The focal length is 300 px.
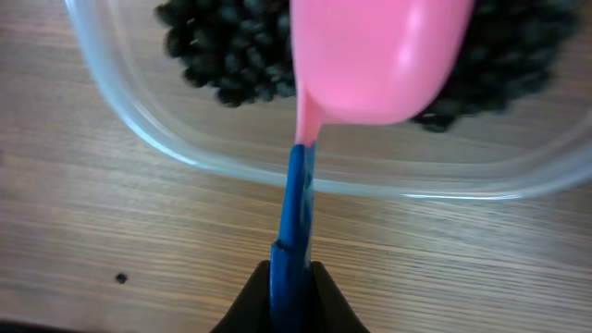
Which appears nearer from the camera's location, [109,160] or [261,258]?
[109,160]

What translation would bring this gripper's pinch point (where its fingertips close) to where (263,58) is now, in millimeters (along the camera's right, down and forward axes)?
(-11, -75, 17)

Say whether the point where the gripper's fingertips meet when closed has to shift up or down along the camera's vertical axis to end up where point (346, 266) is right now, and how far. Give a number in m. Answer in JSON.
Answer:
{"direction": "down", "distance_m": 0.044}

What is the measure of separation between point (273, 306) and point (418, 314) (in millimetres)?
233

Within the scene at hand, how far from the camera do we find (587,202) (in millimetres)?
173

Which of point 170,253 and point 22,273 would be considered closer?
point 170,253

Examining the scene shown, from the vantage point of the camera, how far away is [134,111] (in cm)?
18.3

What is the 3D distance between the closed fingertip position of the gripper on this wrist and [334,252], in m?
0.139

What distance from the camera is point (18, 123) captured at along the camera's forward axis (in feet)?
0.656

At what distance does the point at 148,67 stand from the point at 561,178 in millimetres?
241

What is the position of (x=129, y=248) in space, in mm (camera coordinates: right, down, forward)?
(-142, 72, 259)

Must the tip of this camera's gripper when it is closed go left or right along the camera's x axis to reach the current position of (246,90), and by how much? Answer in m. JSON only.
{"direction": "left", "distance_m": 0.018}

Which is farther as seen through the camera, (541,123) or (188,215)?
(188,215)

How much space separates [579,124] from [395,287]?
0.525 feet

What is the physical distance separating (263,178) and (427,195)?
0.105 metres

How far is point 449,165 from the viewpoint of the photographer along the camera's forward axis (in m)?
0.173

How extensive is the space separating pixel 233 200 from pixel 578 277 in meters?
0.245

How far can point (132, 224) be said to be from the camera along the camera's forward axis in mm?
241

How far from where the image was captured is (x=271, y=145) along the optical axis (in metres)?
0.183

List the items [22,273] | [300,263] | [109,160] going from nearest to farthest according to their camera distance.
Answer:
[300,263] → [109,160] → [22,273]

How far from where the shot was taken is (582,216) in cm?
17.9

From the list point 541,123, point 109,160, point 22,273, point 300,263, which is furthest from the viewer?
point 22,273

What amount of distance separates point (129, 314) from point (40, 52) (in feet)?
0.915

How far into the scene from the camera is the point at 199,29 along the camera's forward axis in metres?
0.107

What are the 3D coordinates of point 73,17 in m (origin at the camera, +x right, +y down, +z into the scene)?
(-0.116, -0.079, 0.156)

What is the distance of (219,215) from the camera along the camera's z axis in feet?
0.727

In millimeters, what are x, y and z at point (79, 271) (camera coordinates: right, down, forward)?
(-210, 103, 291)
